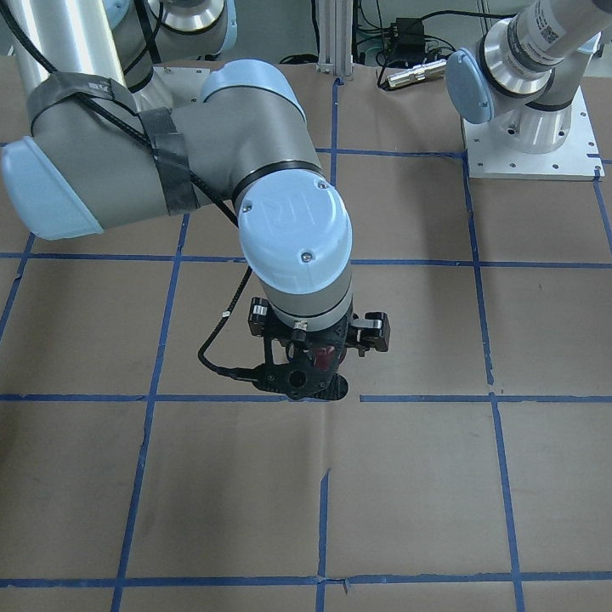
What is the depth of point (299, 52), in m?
2.229
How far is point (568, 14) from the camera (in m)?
0.721
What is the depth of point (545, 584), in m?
0.744
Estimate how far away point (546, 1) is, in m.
0.747
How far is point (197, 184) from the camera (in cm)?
44.0
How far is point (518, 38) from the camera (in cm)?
80.9
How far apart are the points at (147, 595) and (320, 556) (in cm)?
21.2
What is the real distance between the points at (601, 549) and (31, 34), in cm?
82.0
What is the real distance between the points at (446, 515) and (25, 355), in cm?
64.4
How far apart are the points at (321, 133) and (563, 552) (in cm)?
80.4
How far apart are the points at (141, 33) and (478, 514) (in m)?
0.870
